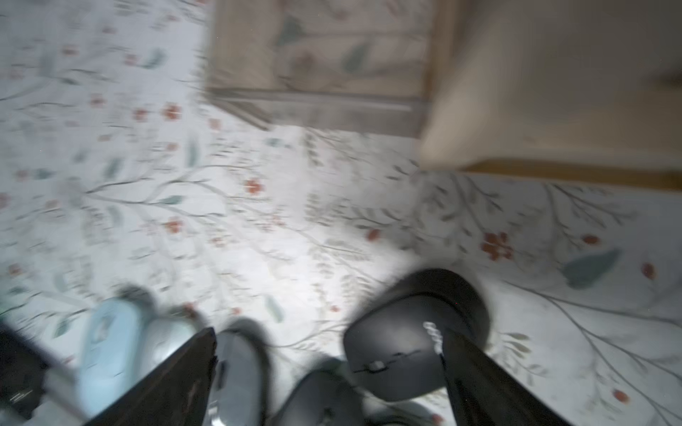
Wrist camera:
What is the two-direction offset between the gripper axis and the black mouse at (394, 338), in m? To line the gripper up with the black mouse at (394, 338) in its own frame, it should move 0.039 metres to the right and 0.046 metres down.
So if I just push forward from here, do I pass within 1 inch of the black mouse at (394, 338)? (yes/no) No
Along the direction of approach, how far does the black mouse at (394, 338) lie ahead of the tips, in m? Along the tool axis, the black mouse at (394, 338) sits beyond the tool tip by 0.037 metres.
